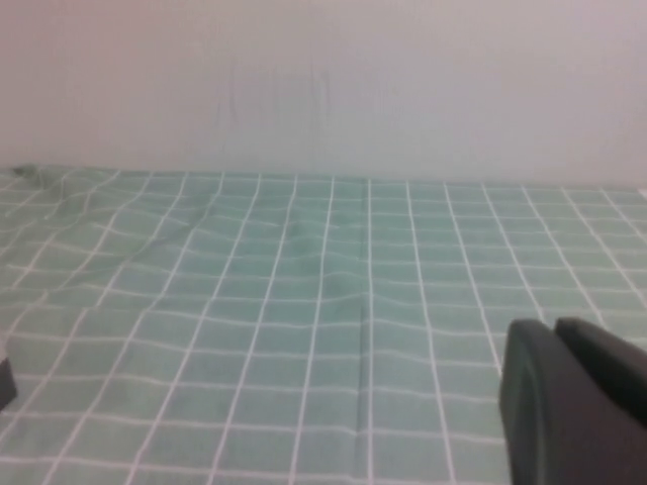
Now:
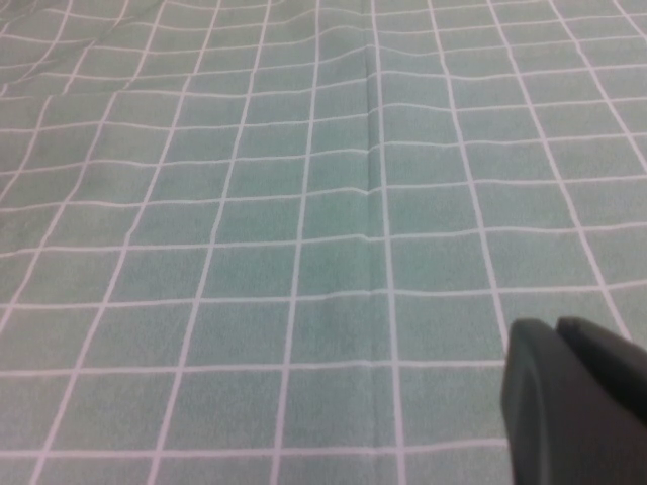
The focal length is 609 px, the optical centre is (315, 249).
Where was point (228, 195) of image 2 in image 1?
[232, 422]
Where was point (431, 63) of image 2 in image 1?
[416, 314]
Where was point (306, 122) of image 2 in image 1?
[306, 357]
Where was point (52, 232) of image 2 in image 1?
[71, 443]
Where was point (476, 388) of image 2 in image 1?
out of view
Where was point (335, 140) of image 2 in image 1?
[329, 378]
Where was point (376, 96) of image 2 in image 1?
[368, 339]
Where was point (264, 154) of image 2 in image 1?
[267, 384]
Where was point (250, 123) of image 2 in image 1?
[257, 352]
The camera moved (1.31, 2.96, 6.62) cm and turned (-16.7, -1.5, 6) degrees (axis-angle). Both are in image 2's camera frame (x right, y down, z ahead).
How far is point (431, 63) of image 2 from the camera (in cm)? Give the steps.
In image 1: (416, 314)
Lens distortion: small
With the camera's turn undone = (416, 314) rotated by (16.7, 1.5, -6) degrees = (431, 123)
Disparity in y = 123 − 63 = 60 px
Pixels from centre = 123 − 249 = -126 px
Depth = (focal length × move down − pixels from centre × move ahead) ÷ disparity = (609 × 2.96 − (-126) × 6.62) ÷ 60 = (1802.64 − (-834.12)) ÷ 60 = 2636.76 ÷ 60 = 43.9 cm
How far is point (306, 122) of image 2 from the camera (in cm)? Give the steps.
In image 1: (306, 357)
Lens distortion: small
With the camera's turn undone = (306, 357) rotated by (16.7, 1.5, -6) degrees = (324, 178)
Disparity in y = 178 − 122 = 56 px
Pixels from centre = 178 − 249 = -71 px
Depth = (focal length × move down − pixels from centre × move ahead) ÷ disparity = (609 × 2.96 − (-71) × 6.62) ÷ 56 = (1802.64 − (-470.02)) ÷ 56 = 2272.66 ÷ 56 = 40.6 cm
